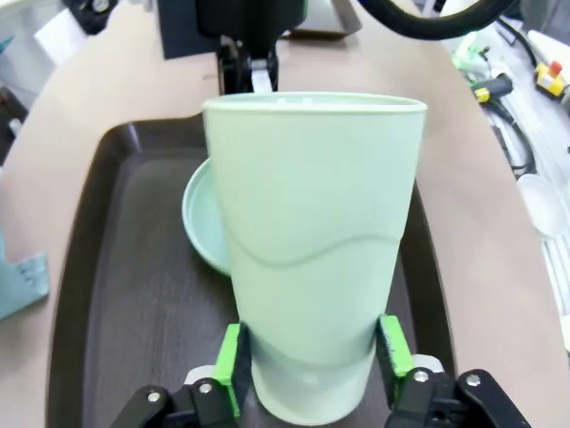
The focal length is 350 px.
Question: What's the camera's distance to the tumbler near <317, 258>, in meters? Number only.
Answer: 0.100

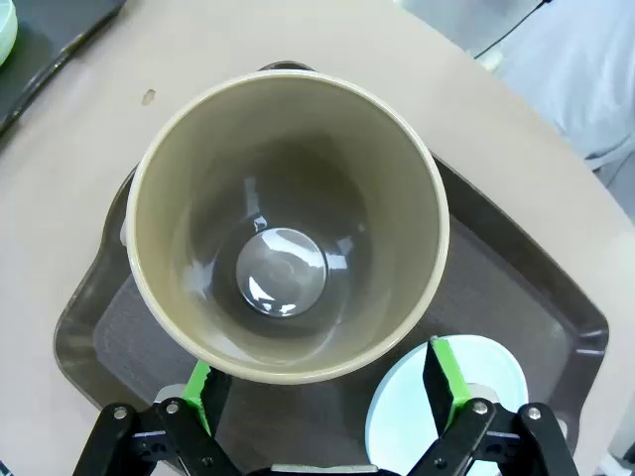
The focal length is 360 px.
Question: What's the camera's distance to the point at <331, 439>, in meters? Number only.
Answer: 0.233

